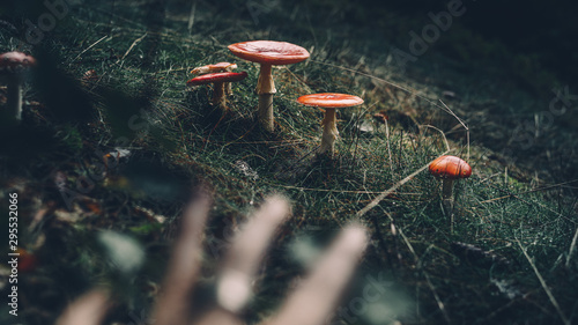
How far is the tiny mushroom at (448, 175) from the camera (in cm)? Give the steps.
Endpoints: (429, 163), (451, 211)
Physical span ≈ 7.5 cm
Apparent span = √((451 − 429)² + (211 − 163)²) = 53 px
Focal length ≈ 760 px
Distance from the camera = focal length × physical span ÷ apparent span = 760 × 7.5 ÷ 53 = 107.5 cm
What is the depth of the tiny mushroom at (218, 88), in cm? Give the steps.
Endpoints: (189, 80), (242, 80)
Physical span ≈ 8.1 cm
Apparent span = 242 − 189 = 53 px
Distance from the camera = focal length × physical span ÷ apparent span = 760 × 8.1 ÷ 53 = 116.2 cm
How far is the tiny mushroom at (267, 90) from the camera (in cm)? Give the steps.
Endpoints: (269, 40), (269, 132)
Physical span ≈ 13.7 cm
Apparent span = 132 − 40 = 92 px
Distance from the camera = focal length × physical span ÷ apparent span = 760 × 13.7 ÷ 92 = 113.2 cm
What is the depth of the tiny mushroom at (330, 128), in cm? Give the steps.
Endpoints: (296, 101), (363, 101)
Physical span ≈ 9.9 cm
Apparent span = 363 − 296 = 67 px
Distance from the camera = focal length × physical span ÷ apparent span = 760 × 9.9 ÷ 67 = 112.3 cm
